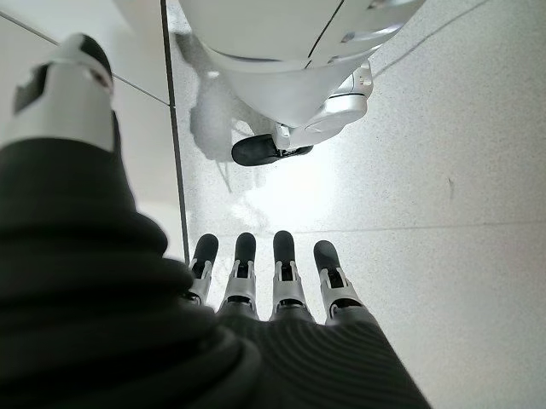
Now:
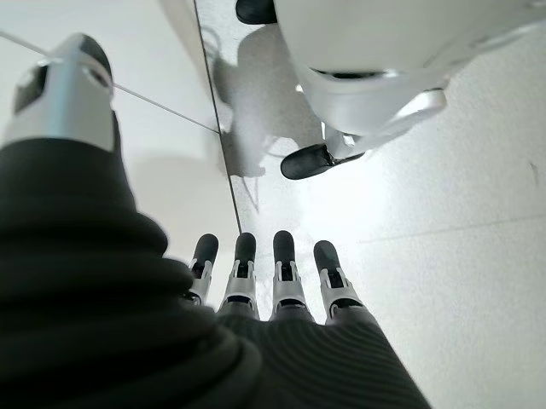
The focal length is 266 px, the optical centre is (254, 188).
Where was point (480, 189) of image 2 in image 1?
[404, 197]
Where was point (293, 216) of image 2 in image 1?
[238, 202]
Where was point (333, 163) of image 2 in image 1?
[281, 154]
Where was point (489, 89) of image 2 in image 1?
[426, 108]
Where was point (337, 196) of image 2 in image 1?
[281, 187]
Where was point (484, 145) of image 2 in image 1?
[413, 157]
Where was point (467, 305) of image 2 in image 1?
[378, 297]
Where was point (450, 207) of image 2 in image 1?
[377, 209]
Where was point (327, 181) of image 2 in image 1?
[274, 171]
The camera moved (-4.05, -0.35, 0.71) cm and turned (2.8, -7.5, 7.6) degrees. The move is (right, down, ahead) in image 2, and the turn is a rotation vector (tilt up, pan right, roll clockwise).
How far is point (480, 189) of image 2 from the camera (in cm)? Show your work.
In image 1: (404, 197)
Lens distortion: too large to triangulate
Depth: about 55.7 cm
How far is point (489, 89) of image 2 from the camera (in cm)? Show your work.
In image 1: (426, 108)
Lens distortion: too large to triangulate
Depth: about 54.1 cm
